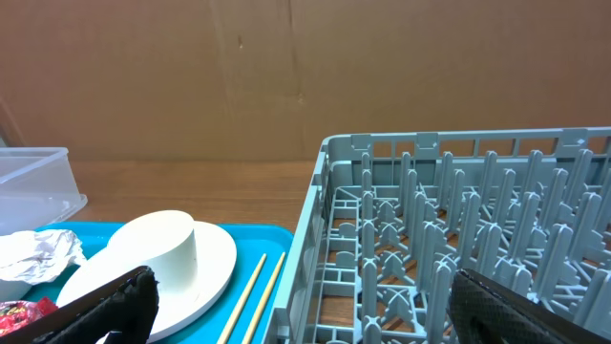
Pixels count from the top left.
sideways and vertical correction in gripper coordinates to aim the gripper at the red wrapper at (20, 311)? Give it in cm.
Left: 27.2 centimeters and down: 17.5 centimeters
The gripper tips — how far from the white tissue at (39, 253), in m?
Roughly 0.395 meters
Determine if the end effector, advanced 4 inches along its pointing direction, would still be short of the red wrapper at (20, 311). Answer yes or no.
Yes
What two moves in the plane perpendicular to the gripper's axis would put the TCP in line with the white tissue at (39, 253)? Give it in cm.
Left: 30.0 centimeters and down: 15.9 centimeters
